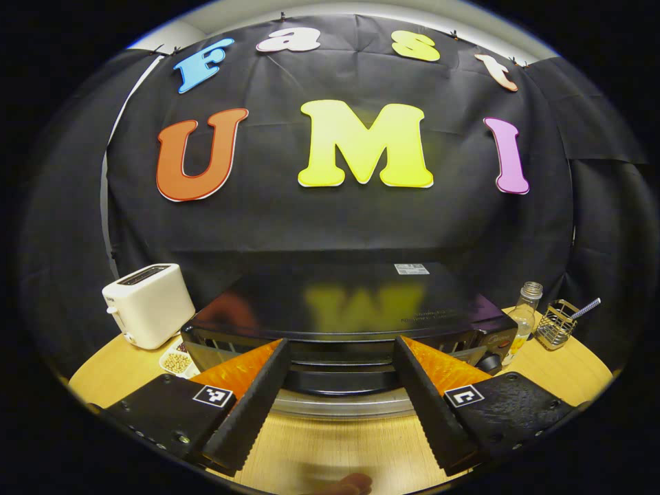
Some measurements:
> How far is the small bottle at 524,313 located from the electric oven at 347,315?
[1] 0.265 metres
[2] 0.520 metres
1
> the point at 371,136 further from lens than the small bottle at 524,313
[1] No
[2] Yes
2
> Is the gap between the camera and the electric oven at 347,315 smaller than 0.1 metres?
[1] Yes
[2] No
2
